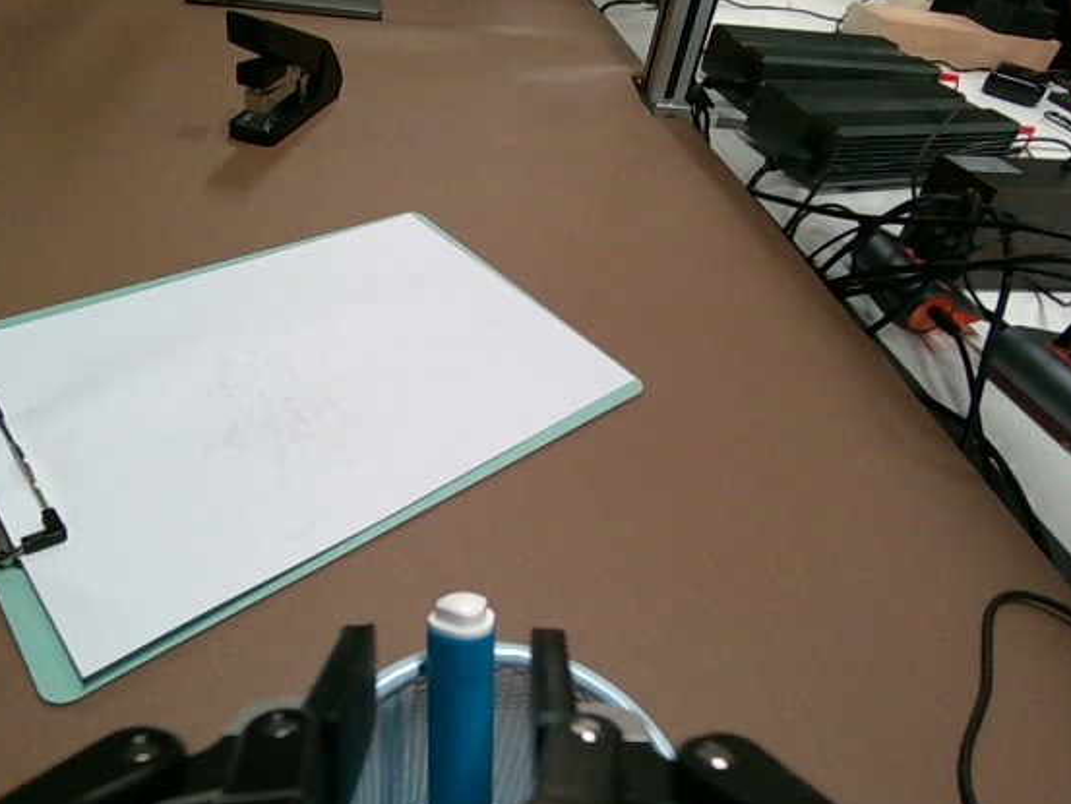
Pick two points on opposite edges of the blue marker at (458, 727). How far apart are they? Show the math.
True size ≈ 1.4 cm
Edges: (428, 727), (492, 727)
Size in the image = 492 - 428 = 64 px
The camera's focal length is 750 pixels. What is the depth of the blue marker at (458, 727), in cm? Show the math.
Distance from the camera = focal length * true size / size in the image = 750 * 1.4 / 64 = 16.4 cm
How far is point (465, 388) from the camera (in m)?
0.396
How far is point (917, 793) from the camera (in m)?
0.268
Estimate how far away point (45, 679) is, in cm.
25.4
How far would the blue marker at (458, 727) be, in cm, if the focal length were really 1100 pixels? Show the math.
Distance from the camera = focal length * true size / size in the image = 1100 * 1.4 / 64 = 24.1 cm
